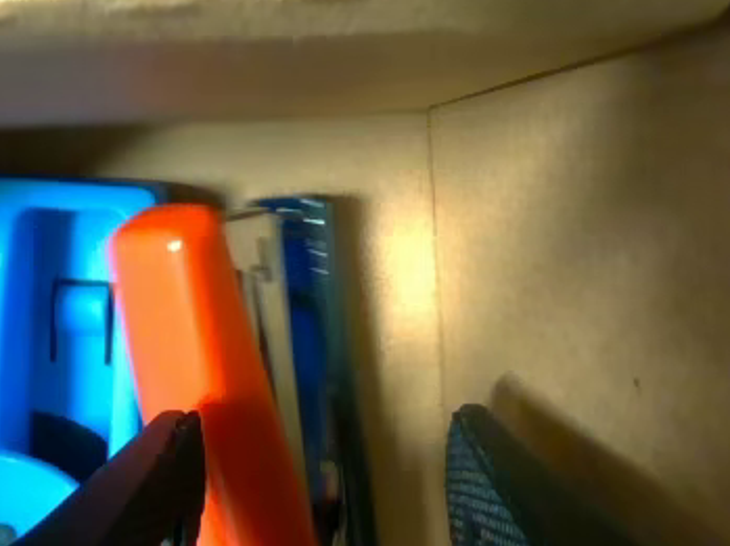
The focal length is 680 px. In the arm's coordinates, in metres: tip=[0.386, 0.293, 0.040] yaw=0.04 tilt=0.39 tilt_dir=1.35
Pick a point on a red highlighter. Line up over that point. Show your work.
Red highlighter: pixel (197, 369)
Going straight down, the gripper lands at: (301, 386)
Offset right in the picture ~ -0.018 m
Offset up in the picture ~ 0.010 m
Picture right, in the arm's axes = (cos(yaw), sin(yaw)) = (cos(0.04), sin(0.04)) = (0.999, 0.040)
Picture up, in the arm's axes = (-sin(yaw), cos(yaw)) = (-0.040, 0.999)
Move = offset right * picture right + offset up * picture up = -0.018 * (0.999, 0.040) + 0.010 * (-0.040, 0.999) = (-0.018, 0.009) m
New position = tip + move = (0.386, 0.293) + (-0.018, 0.009) = (0.368, 0.302) m
Length of the move = sqrt((-0.018)**2 + 0.009**2) = 0.02012 m
Lined up before the move (within 0.02 m)? 0.02012 >= 0.02, so no
